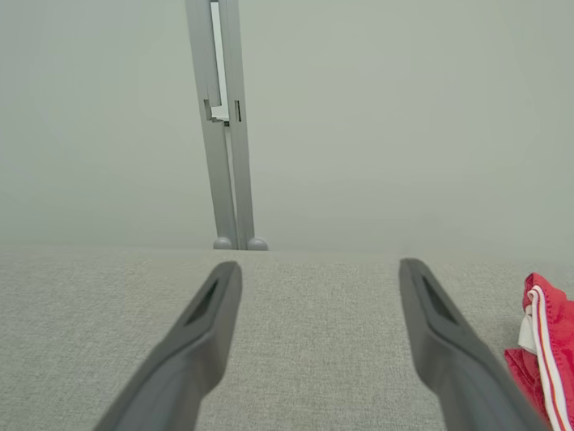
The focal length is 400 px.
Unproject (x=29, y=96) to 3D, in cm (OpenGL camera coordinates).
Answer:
(-46.2, 21.4, -74.4)

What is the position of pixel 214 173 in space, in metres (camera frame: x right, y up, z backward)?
(-0.133, 0.077, -0.760)

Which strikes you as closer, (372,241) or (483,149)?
(483,149)

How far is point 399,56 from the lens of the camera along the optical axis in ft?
2.110

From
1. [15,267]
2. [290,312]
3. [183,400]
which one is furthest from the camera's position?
[15,267]

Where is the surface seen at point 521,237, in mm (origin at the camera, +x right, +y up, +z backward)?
(447, -42, -736)

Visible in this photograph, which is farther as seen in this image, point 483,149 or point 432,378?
point 483,149

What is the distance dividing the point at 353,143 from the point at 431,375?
0.650 meters

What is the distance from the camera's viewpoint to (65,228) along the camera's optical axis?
84.6 cm

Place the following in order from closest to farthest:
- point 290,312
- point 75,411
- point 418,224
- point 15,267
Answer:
point 75,411
point 290,312
point 15,267
point 418,224

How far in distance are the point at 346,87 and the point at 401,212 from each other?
0.249 m

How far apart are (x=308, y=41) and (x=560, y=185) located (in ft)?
1.665

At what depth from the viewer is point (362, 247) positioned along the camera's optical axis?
782 millimetres

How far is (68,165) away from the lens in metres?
0.789

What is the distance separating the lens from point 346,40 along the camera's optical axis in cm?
64.5

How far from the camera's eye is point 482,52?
626mm

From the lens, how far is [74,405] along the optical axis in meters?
0.270

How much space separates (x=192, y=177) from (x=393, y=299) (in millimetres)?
502

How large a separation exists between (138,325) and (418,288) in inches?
12.28

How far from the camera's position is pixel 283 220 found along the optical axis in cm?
78.4

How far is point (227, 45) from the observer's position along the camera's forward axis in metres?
0.672

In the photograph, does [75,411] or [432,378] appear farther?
[75,411]

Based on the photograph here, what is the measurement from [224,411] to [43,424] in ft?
0.388
